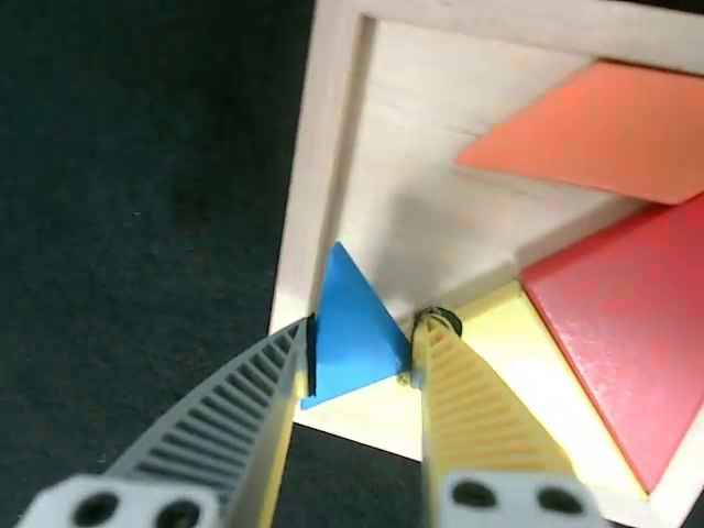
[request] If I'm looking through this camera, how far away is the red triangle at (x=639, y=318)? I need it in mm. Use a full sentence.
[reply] The red triangle at (x=639, y=318) lies at roughly 115 mm from the camera.
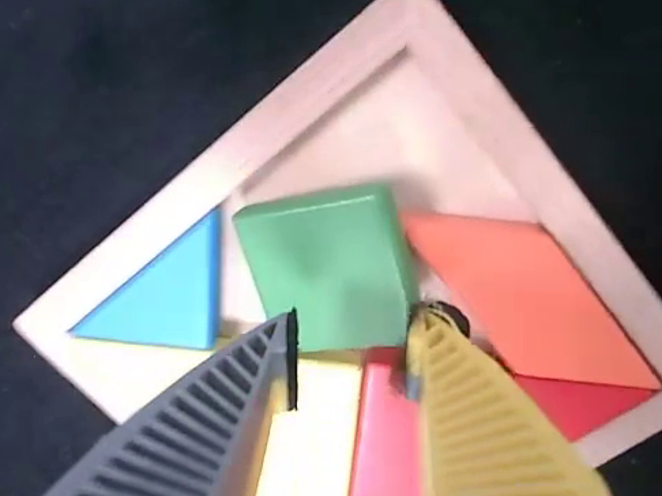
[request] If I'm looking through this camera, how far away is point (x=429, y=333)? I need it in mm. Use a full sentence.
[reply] Point (x=429, y=333) lies at roughly 118 mm from the camera.
